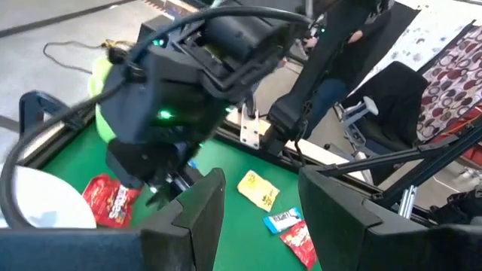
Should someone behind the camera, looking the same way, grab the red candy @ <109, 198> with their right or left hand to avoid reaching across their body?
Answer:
left
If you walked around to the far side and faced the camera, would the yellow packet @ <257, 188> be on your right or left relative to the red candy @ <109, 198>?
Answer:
left
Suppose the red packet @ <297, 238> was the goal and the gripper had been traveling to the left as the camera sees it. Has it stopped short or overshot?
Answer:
overshot
